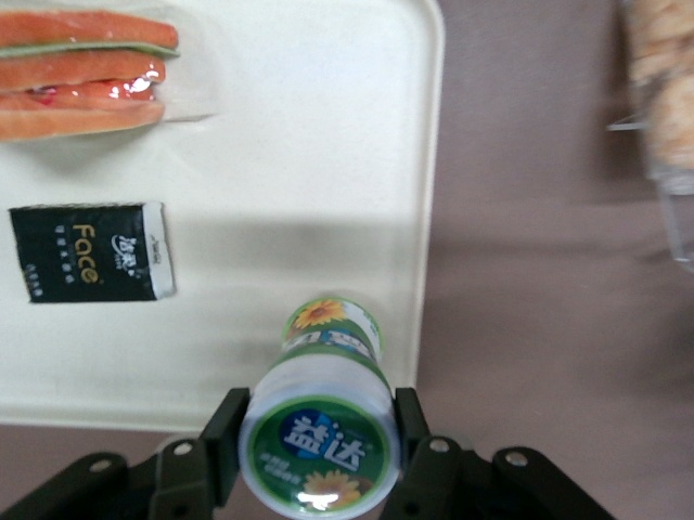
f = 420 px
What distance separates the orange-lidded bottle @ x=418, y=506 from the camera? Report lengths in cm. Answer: No orange-lidded bottle in view
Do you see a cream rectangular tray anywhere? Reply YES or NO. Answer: YES
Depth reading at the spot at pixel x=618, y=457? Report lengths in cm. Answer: 28.0
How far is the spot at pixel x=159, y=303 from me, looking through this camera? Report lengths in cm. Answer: 26.1
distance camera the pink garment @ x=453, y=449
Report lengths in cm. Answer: Not visible
